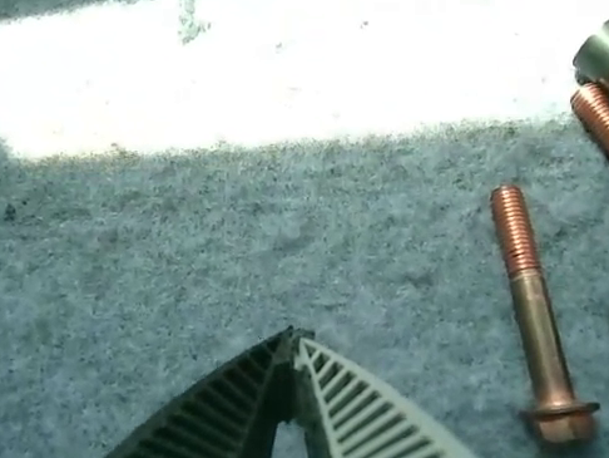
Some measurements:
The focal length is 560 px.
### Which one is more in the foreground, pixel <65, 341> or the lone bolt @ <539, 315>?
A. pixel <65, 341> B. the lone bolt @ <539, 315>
B. the lone bolt @ <539, 315>

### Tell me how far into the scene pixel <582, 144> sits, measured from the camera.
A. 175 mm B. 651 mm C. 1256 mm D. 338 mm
A. 175 mm

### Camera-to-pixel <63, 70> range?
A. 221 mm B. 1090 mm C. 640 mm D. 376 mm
A. 221 mm

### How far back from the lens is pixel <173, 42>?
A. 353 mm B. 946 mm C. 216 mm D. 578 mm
C. 216 mm

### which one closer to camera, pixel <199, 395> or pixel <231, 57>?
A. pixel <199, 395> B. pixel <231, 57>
A. pixel <199, 395>

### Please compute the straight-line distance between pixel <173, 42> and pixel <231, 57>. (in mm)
24 mm

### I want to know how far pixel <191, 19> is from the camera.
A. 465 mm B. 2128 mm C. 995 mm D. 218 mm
D. 218 mm

